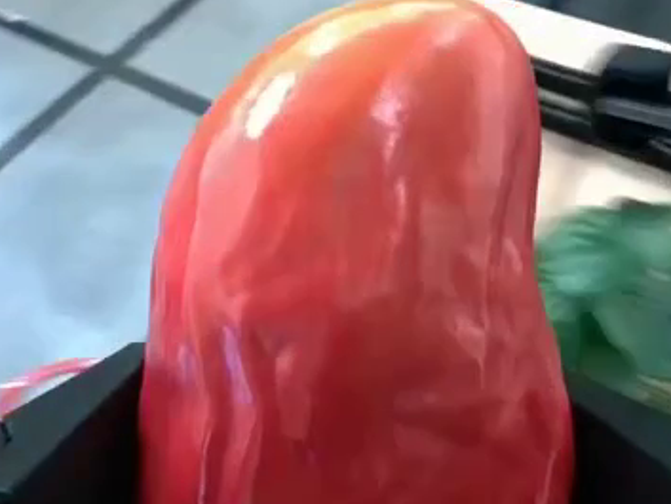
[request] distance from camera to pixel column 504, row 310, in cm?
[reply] Looks like 7.6 cm.
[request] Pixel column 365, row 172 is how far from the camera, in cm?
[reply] Approximately 7.0 cm.
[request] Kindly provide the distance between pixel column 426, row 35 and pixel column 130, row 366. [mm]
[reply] I get 64 mm.
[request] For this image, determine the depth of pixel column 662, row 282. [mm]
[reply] Depth: 361 mm.
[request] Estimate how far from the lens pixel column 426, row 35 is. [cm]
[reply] About 7.9 cm.
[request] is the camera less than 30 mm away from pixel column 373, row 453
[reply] no
